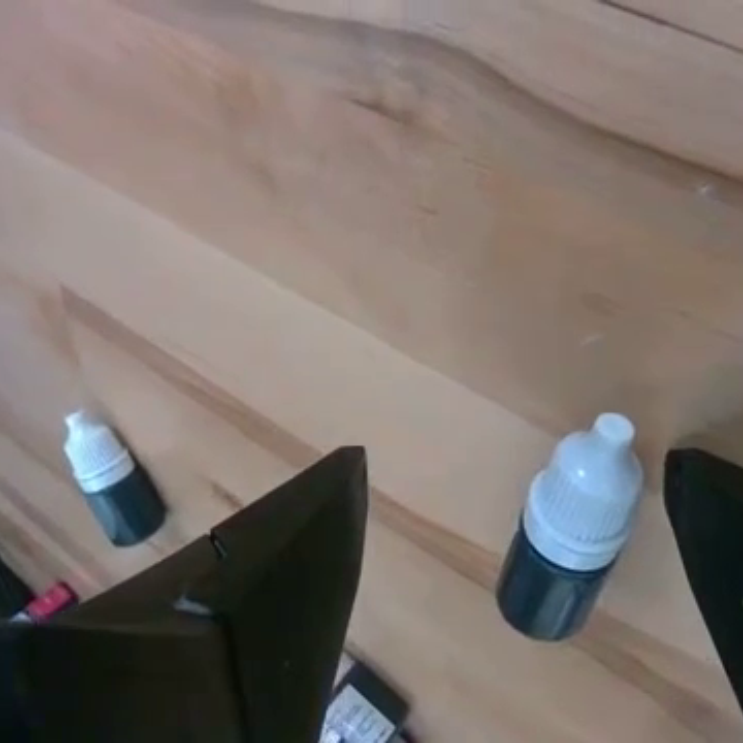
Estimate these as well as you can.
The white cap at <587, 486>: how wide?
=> 16 mm.
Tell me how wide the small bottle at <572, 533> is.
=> 17 mm.
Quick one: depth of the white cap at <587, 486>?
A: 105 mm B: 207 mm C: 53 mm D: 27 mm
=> A
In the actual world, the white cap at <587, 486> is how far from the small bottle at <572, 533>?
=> 9 mm.
